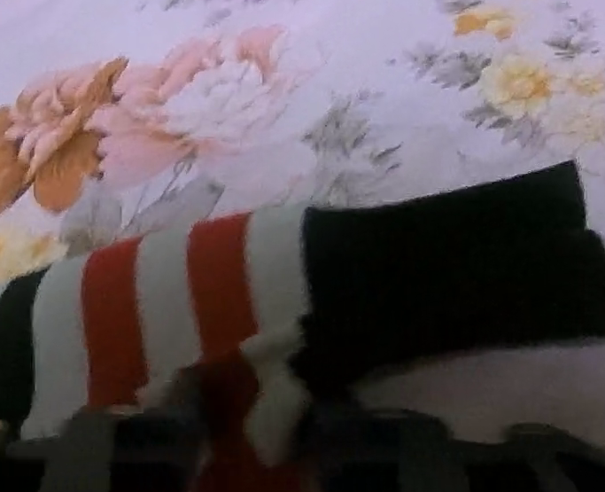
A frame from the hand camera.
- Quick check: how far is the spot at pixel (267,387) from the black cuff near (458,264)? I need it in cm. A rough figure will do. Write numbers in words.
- six centimetres
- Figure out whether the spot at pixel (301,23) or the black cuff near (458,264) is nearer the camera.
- the black cuff near (458,264)
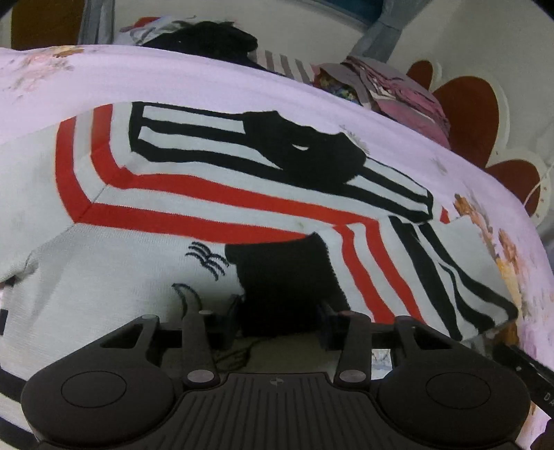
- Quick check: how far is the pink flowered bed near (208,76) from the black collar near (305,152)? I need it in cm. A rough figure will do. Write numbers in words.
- twenty centimetres
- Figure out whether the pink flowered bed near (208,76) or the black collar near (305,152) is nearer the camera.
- the black collar
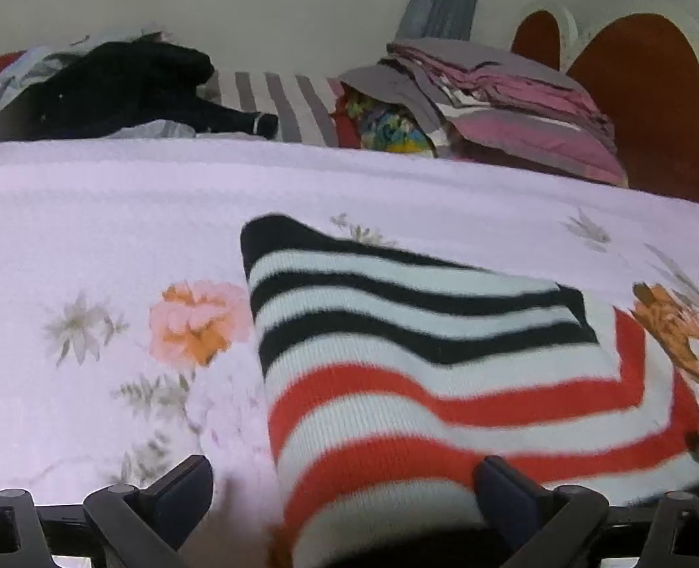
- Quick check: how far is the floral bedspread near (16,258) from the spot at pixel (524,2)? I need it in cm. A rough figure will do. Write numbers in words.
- one hundred ninety-six centimetres
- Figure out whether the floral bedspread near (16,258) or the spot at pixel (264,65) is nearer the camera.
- the floral bedspread near (16,258)
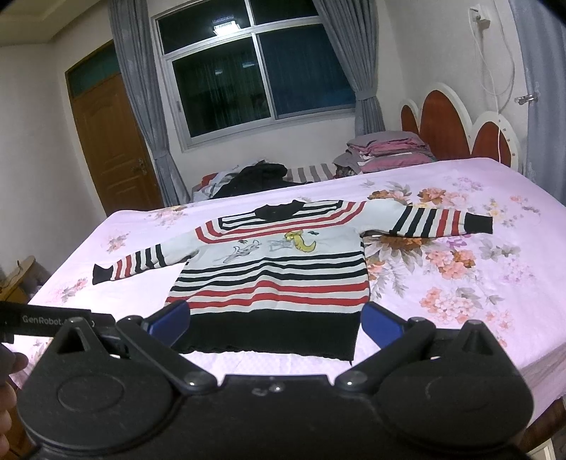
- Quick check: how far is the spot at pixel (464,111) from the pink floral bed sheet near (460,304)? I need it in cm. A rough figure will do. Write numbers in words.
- one hundred thirty-three centimetres
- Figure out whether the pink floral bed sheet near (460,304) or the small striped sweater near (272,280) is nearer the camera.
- the pink floral bed sheet
